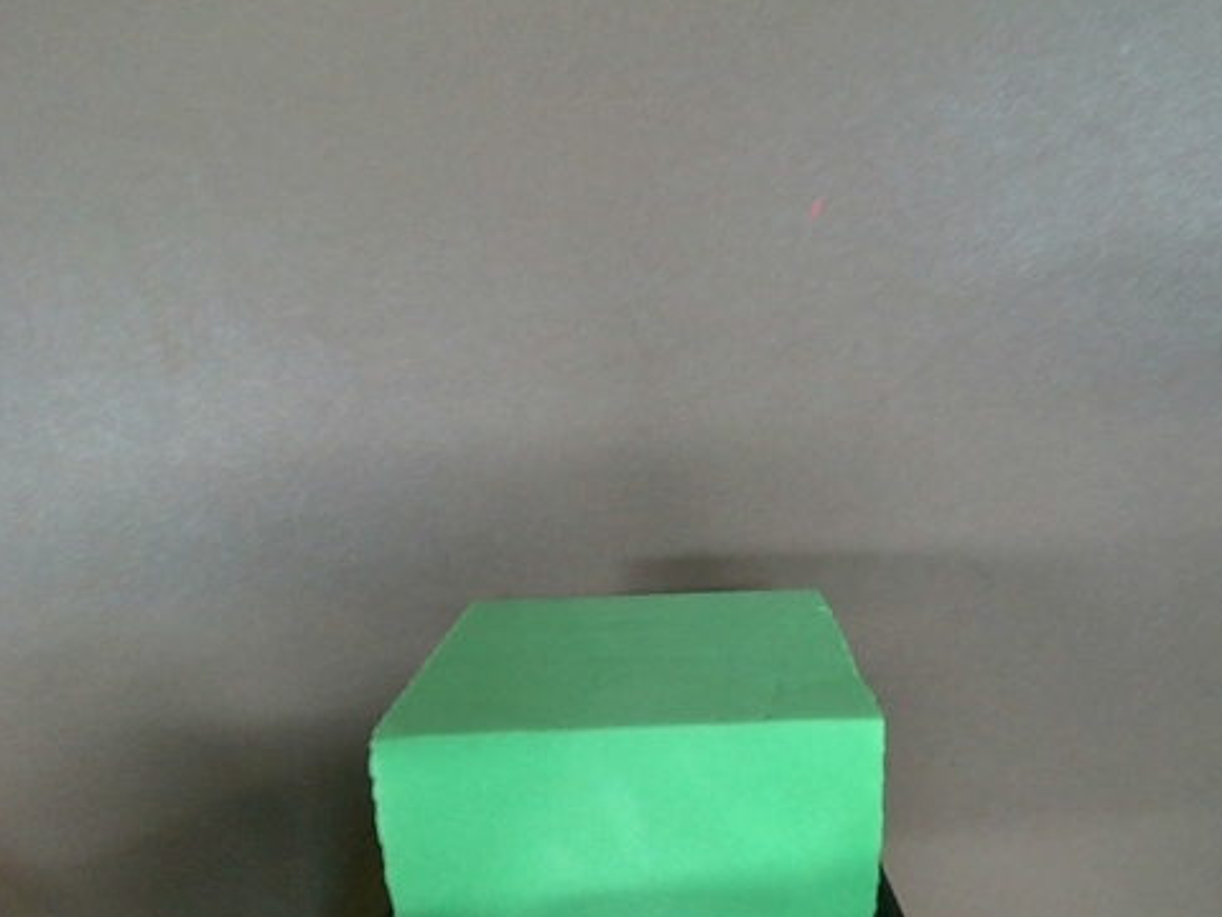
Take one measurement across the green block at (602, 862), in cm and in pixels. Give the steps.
True size ≈ 5.9 cm
Edges: (385, 862), (877, 862)
Size in the image = 877 − 385 = 492 px
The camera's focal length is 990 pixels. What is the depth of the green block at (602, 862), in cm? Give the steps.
Depth = focal length × true size / size in the image = 990 × 5.9 / 492 = 11.9 cm
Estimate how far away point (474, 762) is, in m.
0.11
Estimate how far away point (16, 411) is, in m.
0.21
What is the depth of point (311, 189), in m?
0.20
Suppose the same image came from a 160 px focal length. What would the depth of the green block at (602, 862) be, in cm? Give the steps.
Depth = focal length × true size / size in the image = 160 × 5.9 / 492 = 1.9 cm
